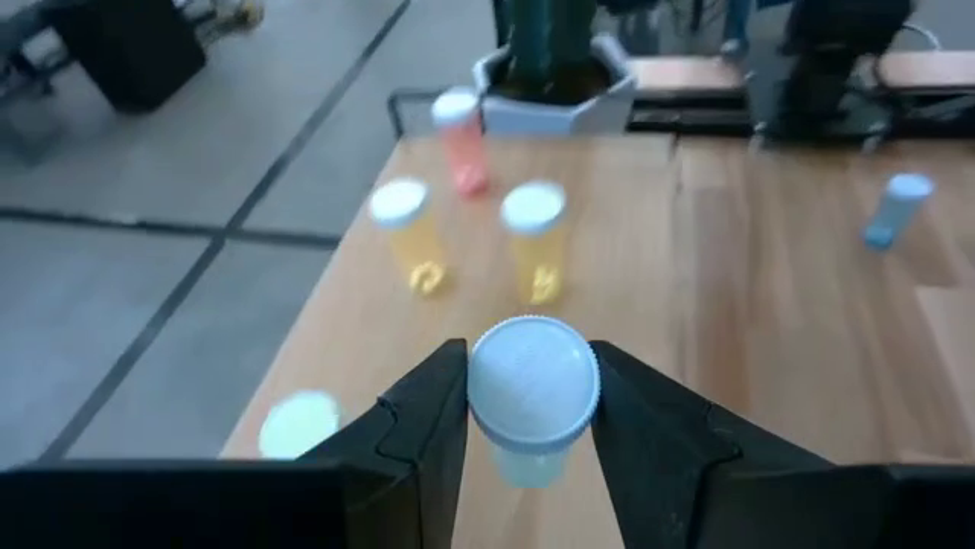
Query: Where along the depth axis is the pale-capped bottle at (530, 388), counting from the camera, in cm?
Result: The camera is 9.4 cm from the pale-capped bottle at (530, 388).
